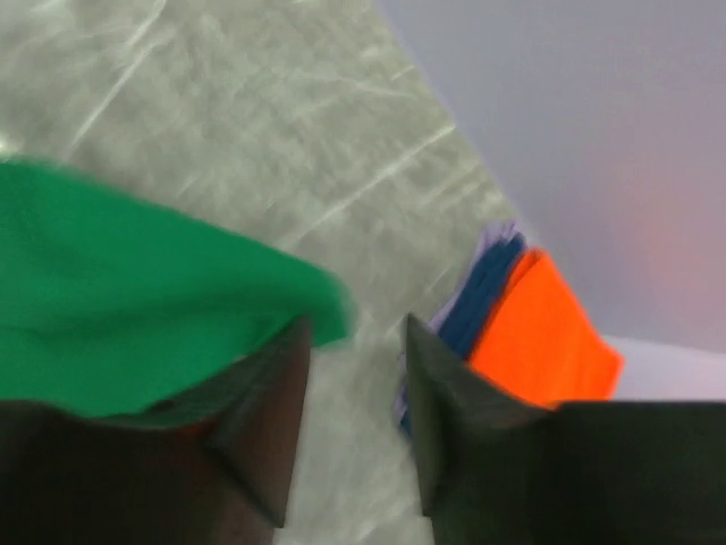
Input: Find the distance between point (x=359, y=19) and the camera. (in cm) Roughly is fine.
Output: ~37 cm
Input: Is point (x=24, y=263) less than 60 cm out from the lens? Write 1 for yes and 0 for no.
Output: 1
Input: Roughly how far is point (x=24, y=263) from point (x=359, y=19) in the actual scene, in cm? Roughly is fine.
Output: ~30 cm
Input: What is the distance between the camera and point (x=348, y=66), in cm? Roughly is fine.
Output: ~36 cm
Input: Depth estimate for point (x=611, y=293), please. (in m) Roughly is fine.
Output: ~0.51 m
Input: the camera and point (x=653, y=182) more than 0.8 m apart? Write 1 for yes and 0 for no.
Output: 0
